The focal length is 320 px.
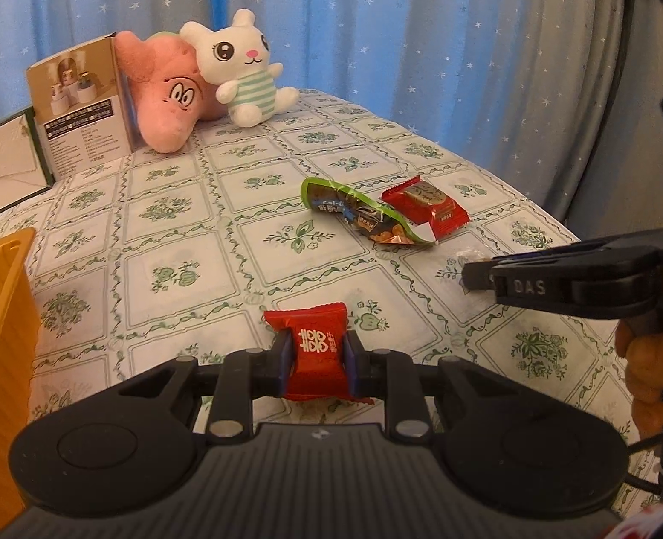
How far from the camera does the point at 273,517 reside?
0.039 m

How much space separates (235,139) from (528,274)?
380 millimetres

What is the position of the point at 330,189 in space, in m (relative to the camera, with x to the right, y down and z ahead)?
(-0.001, -0.062, 0.242)

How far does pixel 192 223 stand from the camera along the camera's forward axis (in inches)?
10.00

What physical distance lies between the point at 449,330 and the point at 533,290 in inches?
2.95

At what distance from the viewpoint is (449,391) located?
0.081 m

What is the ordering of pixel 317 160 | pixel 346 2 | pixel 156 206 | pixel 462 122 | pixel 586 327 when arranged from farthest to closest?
pixel 462 122 → pixel 346 2 → pixel 317 160 → pixel 156 206 → pixel 586 327

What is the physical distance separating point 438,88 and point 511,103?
32.9cm

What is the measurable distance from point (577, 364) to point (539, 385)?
0.043 meters

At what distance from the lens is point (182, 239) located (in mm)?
240

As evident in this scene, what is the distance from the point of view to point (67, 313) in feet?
0.586

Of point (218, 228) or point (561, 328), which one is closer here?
point (561, 328)

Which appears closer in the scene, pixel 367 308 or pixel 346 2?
pixel 367 308

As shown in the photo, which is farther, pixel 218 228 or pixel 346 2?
pixel 346 2

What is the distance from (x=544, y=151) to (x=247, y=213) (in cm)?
102.1

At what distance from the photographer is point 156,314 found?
18.9 cm

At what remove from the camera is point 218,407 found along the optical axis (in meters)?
0.068

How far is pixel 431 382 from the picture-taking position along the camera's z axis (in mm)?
92

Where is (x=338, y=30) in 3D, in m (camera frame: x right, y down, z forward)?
(0.022, -0.537, 0.572)

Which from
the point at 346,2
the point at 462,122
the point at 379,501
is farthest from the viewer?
the point at 462,122

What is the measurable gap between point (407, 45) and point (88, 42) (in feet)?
2.218

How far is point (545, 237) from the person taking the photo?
26.9 cm

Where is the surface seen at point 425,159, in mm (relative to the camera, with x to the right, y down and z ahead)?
(114, -131, 357)
